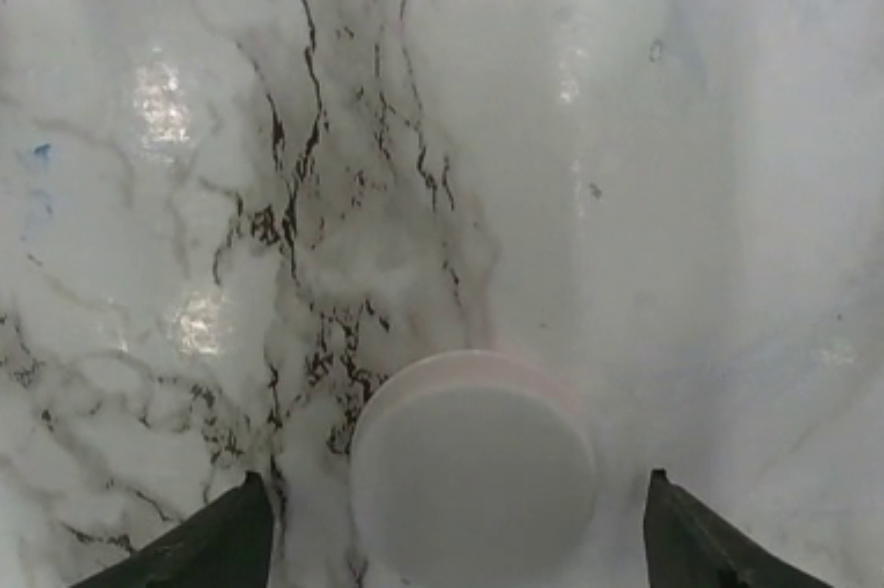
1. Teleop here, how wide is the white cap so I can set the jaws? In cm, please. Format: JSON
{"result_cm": 3.7}
